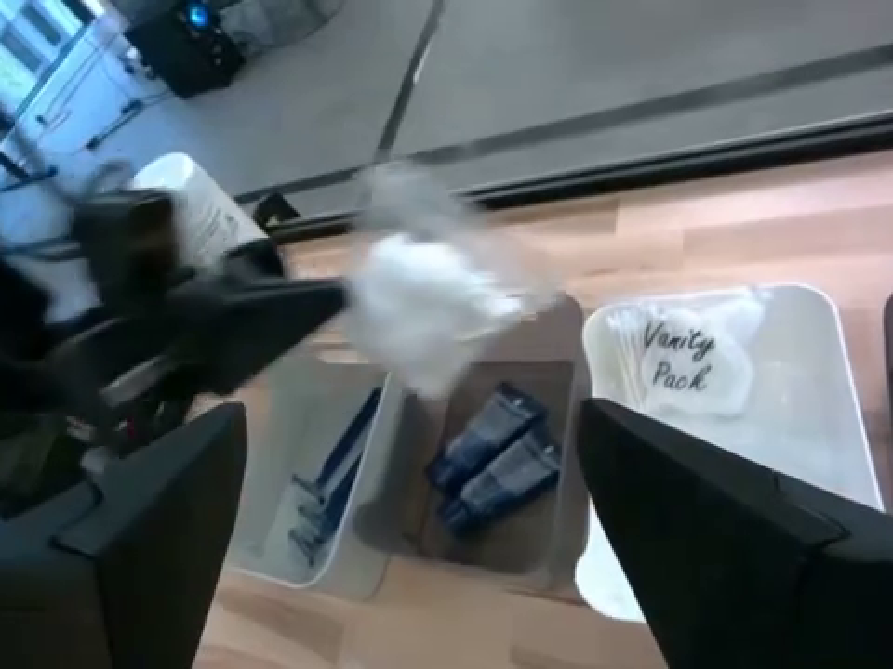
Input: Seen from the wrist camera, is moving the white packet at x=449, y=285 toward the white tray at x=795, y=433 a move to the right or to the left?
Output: right
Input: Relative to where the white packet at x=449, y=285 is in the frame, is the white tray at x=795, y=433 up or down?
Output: down
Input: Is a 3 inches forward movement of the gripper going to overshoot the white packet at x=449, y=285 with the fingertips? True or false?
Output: false
